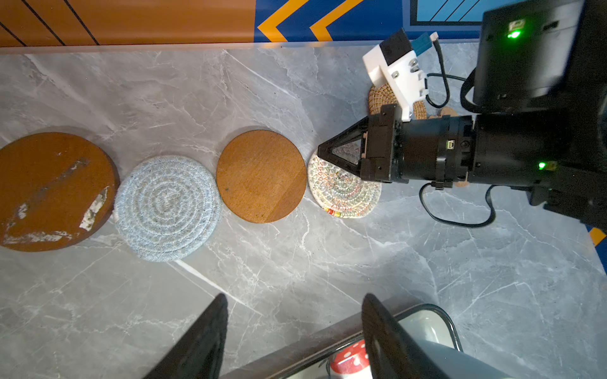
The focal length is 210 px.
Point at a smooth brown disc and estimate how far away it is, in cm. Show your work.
Location: (260, 166)
Opposite edges: (261, 130), (261, 222)
Size in pixels = 222 − 130 = 92 px
Actual size ≈ 10.8 cm
Depth = focal length × actual size / size in pixels = 210 × 10.8 / 92 = 24.7 cm
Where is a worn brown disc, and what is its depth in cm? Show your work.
Location: (60, 180)
Opposite edges: (59, 132), (59, 248)
Size in pixels = 248 − 132 = 116 px
Actual size ≈ 10.8 cm
Depth = focal length × actual size / size in pixels = 210 × 10.8 / 116 = 19.6 cm
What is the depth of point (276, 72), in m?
0.306
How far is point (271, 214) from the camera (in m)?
0.251
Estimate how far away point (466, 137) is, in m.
0.180
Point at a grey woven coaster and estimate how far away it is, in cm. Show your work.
Location: (167, 207)
Opposite edges: (137, 167), (199, 246)
Size in pixels = √((199 − 137)² + (246 − 167)²) = 100 px
Actual size ≈ 10.5 cm
Depth = focal length × actual size / size in pixels = 210 × 10.5 / 100 = 22.1 cm
